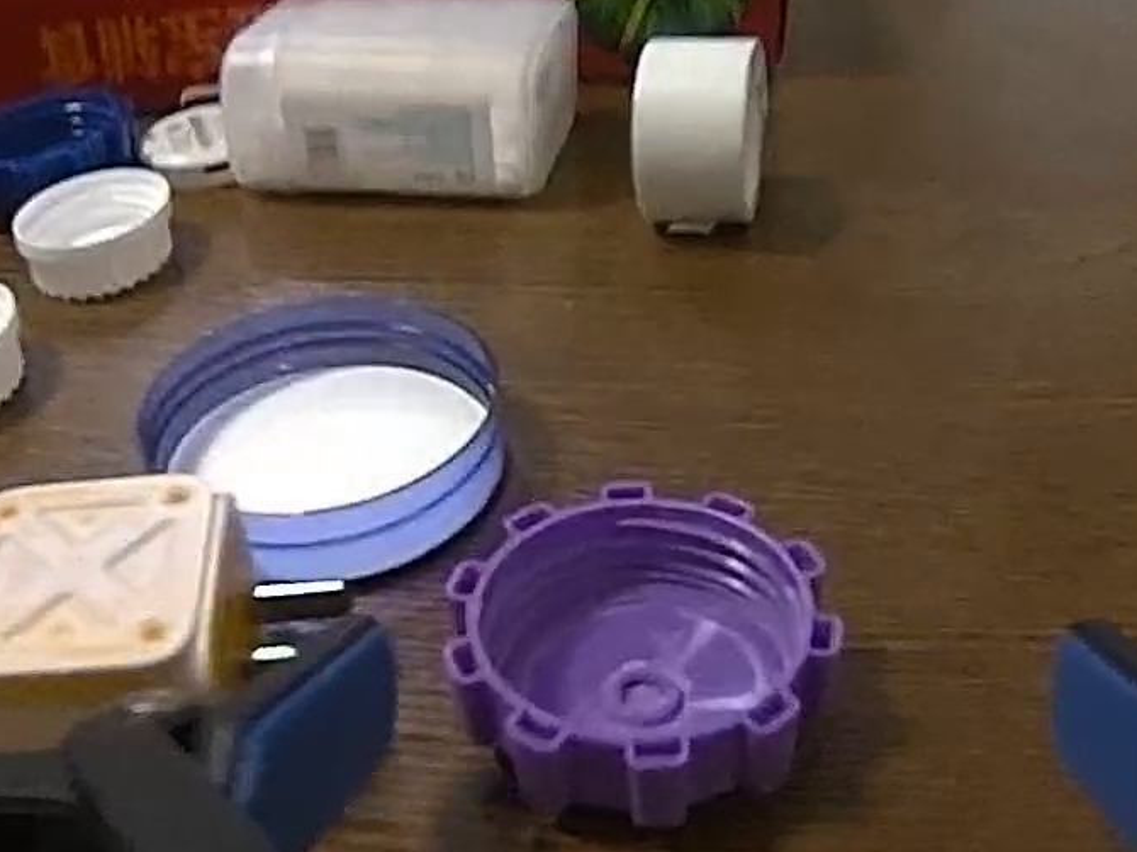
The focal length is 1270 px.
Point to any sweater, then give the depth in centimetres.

No sweater in this image.

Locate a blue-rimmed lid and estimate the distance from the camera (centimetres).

323,433, 23.2 cm

